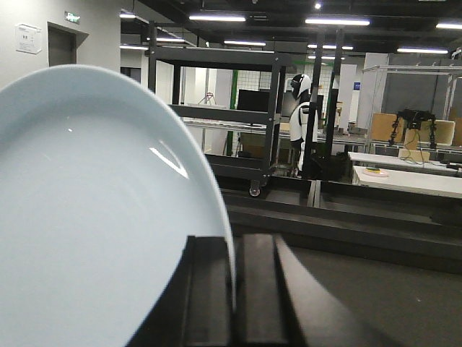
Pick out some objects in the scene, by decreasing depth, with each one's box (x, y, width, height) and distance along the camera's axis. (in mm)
white table: [353, 166, 109, 32], 2183 mm
black metal rack: [149, 40, 143, 156], 1824 mm

